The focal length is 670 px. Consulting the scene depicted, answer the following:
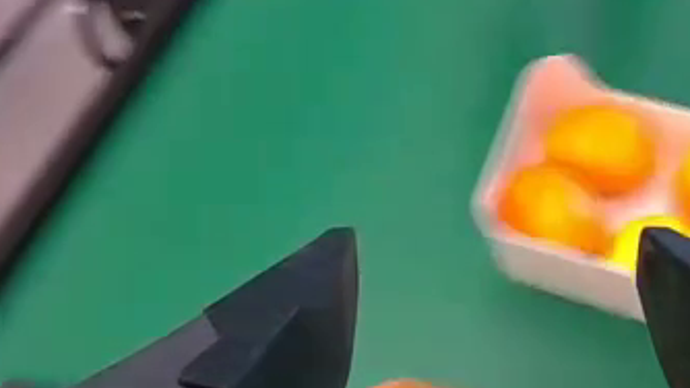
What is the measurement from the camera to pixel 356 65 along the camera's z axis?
1.826 ft

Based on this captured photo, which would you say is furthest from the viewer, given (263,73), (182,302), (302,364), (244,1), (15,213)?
(244,1)

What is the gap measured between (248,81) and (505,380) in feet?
1.037

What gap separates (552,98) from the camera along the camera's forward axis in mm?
440

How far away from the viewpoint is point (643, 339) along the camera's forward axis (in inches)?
16.08

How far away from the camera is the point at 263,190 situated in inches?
20.32

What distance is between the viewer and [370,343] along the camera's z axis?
44.4cm

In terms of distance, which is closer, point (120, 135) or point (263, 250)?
point (263, 250)

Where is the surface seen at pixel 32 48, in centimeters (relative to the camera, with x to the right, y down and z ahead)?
(-82.6, -39.2, 188.6)

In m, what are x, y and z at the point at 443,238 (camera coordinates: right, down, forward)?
(0.070, 0.031, 0.469)

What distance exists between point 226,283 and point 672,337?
1.371 ft

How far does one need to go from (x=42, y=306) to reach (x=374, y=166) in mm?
253

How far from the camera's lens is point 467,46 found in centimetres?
54.5

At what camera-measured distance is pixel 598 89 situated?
1.416 feet

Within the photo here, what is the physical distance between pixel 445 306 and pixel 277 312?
1.251 feet

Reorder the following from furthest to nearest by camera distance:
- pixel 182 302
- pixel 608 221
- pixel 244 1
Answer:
pixel 244 1, pixel 182 302, pixel 608 221

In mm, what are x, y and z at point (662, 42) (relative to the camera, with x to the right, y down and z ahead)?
(258, -123, 510)

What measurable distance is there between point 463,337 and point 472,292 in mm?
31

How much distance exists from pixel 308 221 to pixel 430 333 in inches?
4.80

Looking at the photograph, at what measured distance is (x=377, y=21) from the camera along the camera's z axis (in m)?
0.575

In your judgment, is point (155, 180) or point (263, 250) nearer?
point (263, 250)

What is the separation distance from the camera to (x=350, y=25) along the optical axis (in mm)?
578

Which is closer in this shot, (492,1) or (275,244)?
(275,244)
